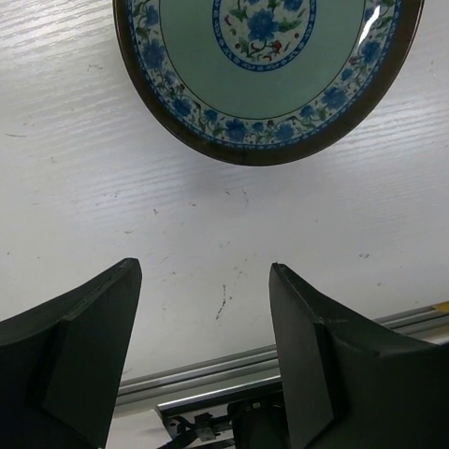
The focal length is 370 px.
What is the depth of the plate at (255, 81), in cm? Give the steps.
True size ≈ 13.8 cm
Opposite edges: (133, 82), (391, 82)
Size in the image = 391 - 133 = 258 px
Depth = focal length · true size / size in the image = 370 · 13.8 / 258 = 19.8 cm
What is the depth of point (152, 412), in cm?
37.2
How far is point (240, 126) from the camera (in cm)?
21.0
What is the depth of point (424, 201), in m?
0.279
